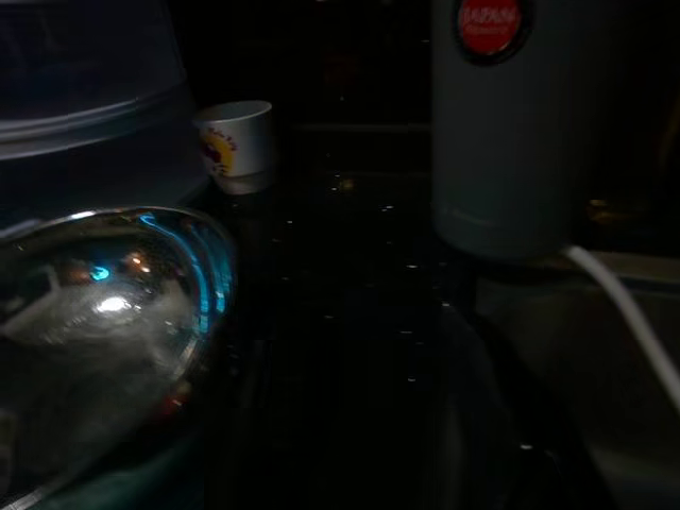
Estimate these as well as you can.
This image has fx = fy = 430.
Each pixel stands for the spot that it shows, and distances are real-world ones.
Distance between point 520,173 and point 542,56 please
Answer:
About 75 millimetres
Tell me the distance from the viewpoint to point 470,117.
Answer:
About 282 millimetres
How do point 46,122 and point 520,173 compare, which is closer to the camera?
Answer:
Point 520,173
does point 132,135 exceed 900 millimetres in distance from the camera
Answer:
No
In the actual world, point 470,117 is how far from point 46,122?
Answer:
About 338 millimetres
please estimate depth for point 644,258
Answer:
About 309 millimetres
